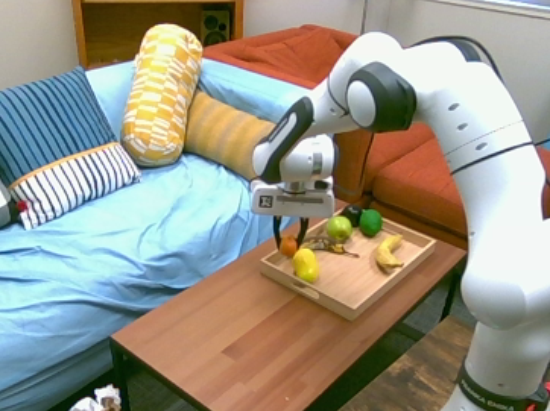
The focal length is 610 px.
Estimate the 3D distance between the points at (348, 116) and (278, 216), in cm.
42.4
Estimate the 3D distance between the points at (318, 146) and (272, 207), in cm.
22.6
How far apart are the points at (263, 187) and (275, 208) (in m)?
0.061
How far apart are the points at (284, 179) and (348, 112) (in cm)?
23.4
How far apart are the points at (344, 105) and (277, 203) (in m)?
0.411
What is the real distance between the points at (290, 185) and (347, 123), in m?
0.308
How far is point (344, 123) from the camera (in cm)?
108.3
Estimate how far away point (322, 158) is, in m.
1.252
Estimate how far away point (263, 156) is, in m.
1.234
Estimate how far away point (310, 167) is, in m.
1.251
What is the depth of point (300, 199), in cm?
141.9
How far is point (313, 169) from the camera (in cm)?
125.5
